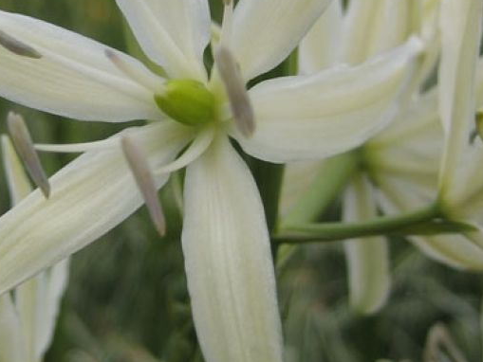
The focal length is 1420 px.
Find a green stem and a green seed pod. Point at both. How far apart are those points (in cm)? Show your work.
Green stem: pixel (372, 226), depth ≈ 14.0 cm
Green seed pod: pixel (186, 101), depth ≈ 13.6 cm
Offset in the image plane ≈ 2.2 cm
Depth offset = 14.0 − 13.6 = 0.4 cm
Total distance = √(offset in the image plane² + depth offset²) = √(2.2² + 0.4²) = 2.2 cm
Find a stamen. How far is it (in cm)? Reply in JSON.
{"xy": [144, 182], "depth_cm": 12.4}
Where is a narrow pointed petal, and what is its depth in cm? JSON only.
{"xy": [239, 312], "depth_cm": 12.2}
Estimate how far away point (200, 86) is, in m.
0.138
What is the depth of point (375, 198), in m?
0.172
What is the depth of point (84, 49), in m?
0.137
